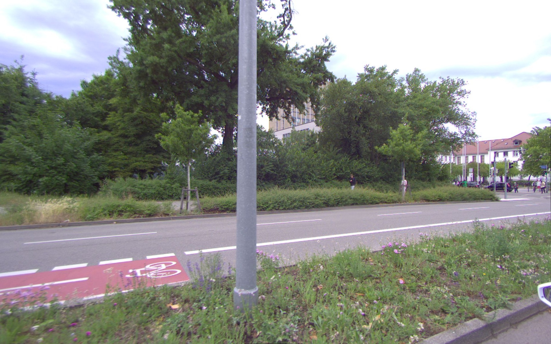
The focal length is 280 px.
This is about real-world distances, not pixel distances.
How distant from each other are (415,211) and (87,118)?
27750 mm

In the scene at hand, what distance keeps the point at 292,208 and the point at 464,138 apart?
35.5m

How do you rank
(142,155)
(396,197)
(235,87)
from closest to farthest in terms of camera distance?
1. (235,87)
2. (396,197)
3. (142,155)

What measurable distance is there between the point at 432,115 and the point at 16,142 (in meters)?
32.3

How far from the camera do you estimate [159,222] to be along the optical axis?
10.2m

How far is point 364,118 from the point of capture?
1083 inches

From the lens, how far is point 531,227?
659 centimetres

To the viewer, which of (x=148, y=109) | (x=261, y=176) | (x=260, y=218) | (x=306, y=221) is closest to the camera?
(x=306, y=221)

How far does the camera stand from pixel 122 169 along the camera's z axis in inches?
947

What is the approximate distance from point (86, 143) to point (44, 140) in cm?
562

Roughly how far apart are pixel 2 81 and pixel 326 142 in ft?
88.2

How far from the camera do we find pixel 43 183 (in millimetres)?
16503

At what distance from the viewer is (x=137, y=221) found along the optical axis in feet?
34.6

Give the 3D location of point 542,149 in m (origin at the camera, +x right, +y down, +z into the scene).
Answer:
(41.90, -3.69, 44.71)

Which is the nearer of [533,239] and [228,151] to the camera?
[533,239]

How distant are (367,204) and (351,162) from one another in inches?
372

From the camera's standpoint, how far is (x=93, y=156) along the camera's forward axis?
20.0m

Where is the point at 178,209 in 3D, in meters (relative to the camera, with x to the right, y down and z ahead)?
(-4.27, 1.49, 12.18)

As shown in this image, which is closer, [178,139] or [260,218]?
[260,218]

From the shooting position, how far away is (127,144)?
2554cm

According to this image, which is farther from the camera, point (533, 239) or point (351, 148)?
point (351, 148)

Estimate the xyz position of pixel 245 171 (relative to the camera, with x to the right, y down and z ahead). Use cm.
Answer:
(-31, -3, 273)

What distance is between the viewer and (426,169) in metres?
29.8
